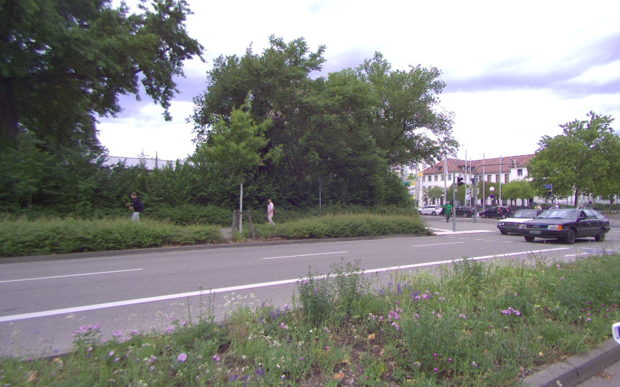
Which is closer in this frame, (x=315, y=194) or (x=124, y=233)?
(x=124, y=233)

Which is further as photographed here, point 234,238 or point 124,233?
point 234,238

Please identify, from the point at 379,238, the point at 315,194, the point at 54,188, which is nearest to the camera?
the point at 379,238

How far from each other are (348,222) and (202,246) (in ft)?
21.5

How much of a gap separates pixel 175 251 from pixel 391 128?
23088 mm

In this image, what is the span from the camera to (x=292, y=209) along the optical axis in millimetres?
21132

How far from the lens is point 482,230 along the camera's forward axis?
18301 mm

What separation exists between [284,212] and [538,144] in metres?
41.0

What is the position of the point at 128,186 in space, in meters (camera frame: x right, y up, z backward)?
(-9.30, 0.36, -16.85)

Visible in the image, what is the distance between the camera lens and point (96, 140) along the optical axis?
3331cm

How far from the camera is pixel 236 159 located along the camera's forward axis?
482 inches

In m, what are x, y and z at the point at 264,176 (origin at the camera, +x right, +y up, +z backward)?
(-3.29, 1.13, -23.60)

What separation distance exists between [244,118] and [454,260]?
8.87 metres

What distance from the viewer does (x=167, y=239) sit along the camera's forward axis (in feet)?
38.0

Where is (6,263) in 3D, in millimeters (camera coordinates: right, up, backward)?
(-7684, -1699, -8315)

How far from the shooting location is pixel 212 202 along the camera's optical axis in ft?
61.6

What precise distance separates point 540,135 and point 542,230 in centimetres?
3799

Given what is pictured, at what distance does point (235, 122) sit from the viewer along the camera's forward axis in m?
12.7

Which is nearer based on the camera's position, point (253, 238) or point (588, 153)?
point (253, 238)

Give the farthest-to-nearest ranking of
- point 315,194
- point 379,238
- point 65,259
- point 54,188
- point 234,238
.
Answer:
point 315,194 → point 54,188 → point 379,238 → point 234,238 → point 65,259

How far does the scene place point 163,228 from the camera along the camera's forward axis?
36.7 ft

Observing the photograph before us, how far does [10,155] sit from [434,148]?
32.1 meters

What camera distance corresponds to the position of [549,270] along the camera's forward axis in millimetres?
5985
